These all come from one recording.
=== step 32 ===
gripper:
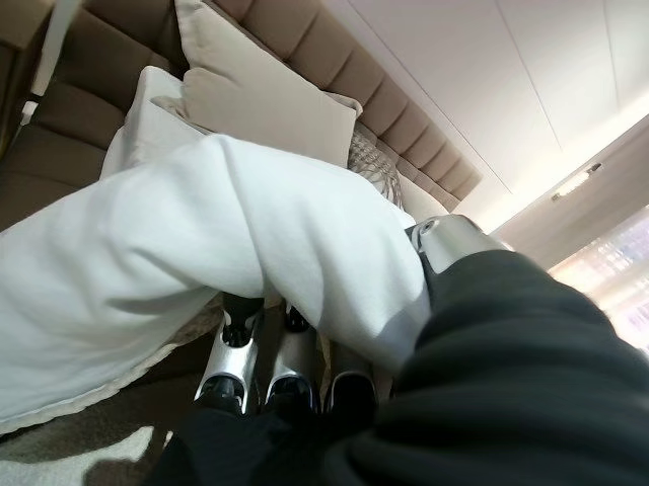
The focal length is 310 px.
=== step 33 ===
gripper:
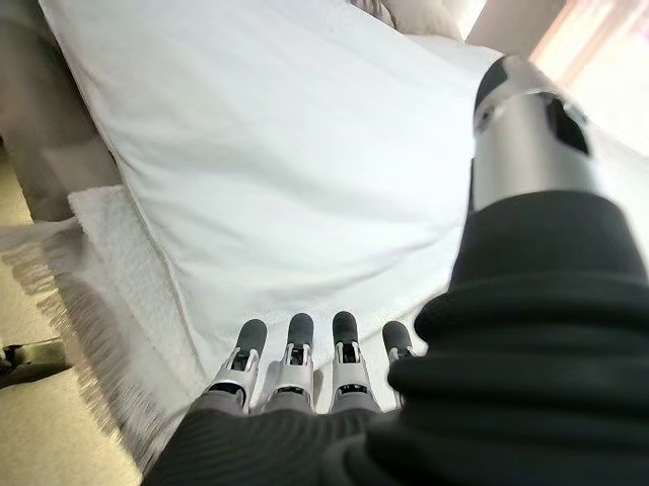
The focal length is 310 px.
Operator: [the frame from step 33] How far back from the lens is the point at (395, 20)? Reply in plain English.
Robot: The point at (395, 20) has a depth from the camera of 131.6 cm.
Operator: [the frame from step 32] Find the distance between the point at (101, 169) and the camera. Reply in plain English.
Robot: The camera depth at the point at (101, 169) is 73.4 cm.
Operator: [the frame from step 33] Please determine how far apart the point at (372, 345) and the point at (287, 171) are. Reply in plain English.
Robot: The direct distance between the point at (372, 345) and the point at (287, 171) works out to 22.9 cm.
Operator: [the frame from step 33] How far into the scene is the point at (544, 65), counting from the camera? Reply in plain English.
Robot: From the lens, the point at (544, 65) is about 264.8 cm away.
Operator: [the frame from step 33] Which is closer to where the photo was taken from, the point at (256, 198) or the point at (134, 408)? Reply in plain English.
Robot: Comparing the point at (256, 198) with the point at (134, 408), the nearer to the camera is the point at (134, 408).
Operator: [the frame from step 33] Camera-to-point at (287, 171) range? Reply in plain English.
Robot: Looking through the camera, the point at (287, 171) is about 38.8 cm away.
